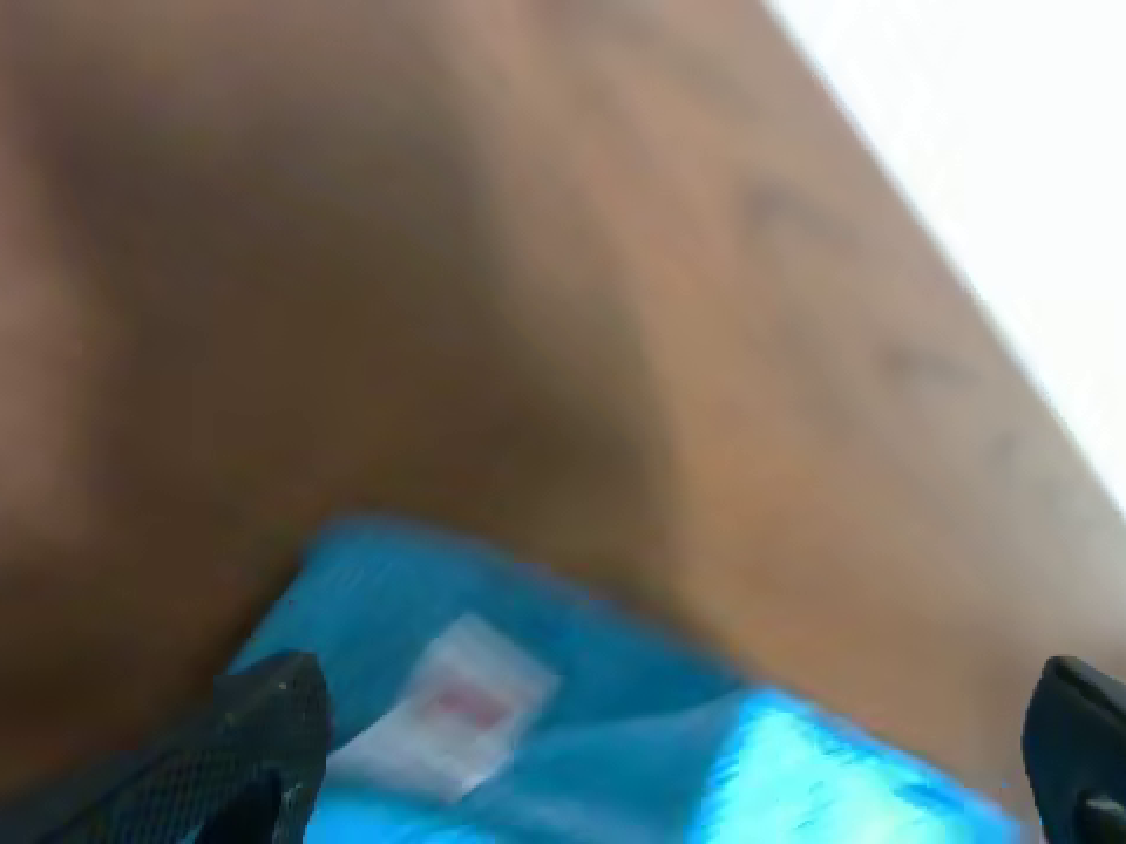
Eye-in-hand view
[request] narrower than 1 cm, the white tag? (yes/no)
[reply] no
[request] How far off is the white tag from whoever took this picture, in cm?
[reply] 13.3 cm
